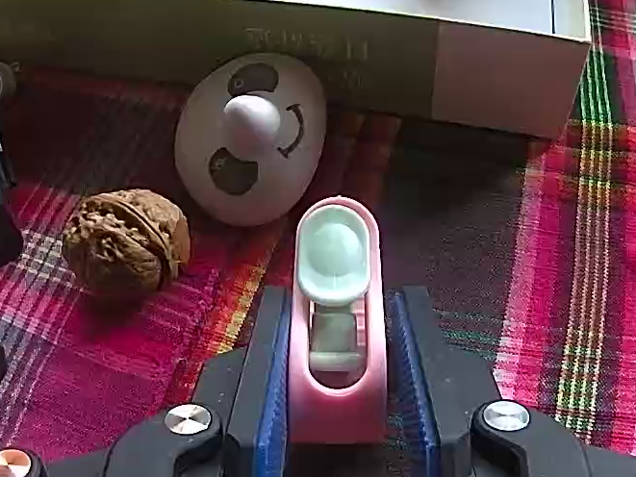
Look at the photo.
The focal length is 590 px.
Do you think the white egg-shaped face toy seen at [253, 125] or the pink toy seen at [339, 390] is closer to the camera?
The pink toy.
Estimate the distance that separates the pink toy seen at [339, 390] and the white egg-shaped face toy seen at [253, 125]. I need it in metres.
0.065 metres.
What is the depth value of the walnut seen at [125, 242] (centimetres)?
12.2 centimetres.
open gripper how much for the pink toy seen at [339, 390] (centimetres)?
1.7 centimetres.
